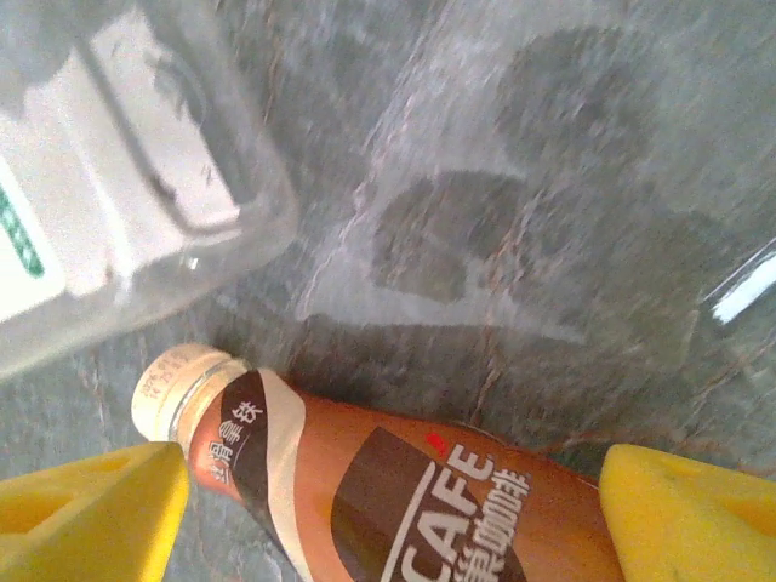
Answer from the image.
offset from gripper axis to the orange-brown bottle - Left: 0.5 centimetres; down: 0.7 centimetres
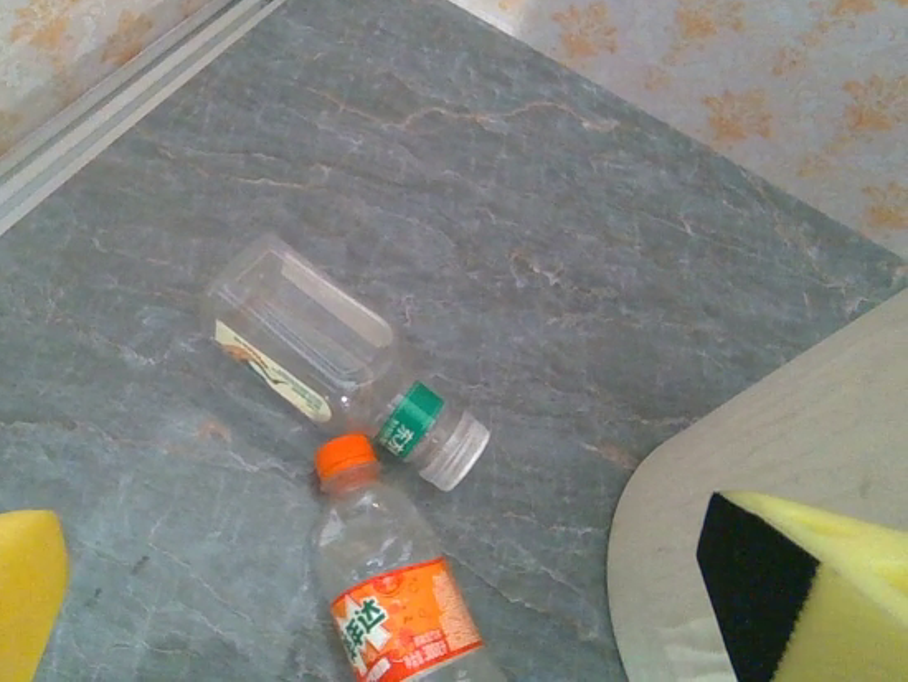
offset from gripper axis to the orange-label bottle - Right: 1.0 centimetres; down: 17.3 centimetres
